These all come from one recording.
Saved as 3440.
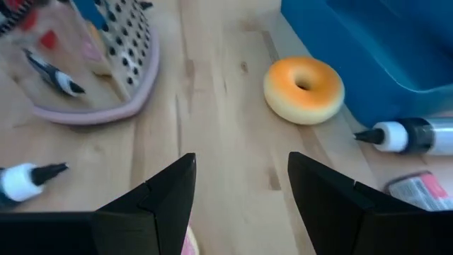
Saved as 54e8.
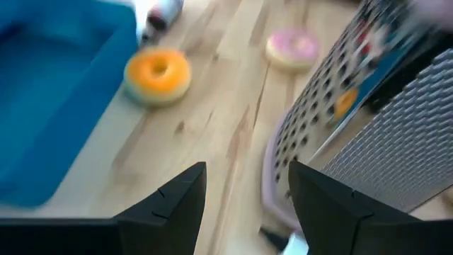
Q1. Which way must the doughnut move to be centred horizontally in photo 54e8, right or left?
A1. right

